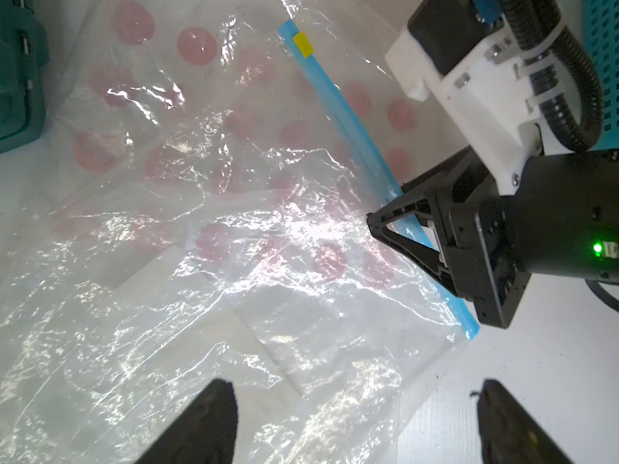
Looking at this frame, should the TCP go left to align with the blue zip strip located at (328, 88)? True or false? true
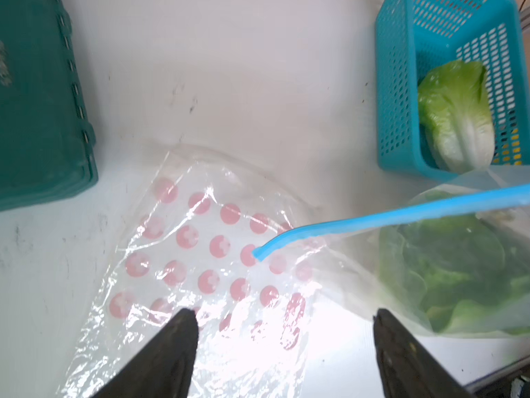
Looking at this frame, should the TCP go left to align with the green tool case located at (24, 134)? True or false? true
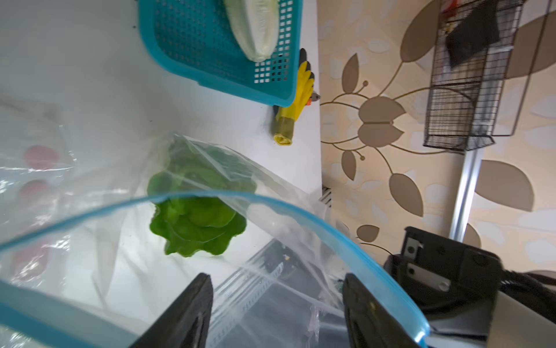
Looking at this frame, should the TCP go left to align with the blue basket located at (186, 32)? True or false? true
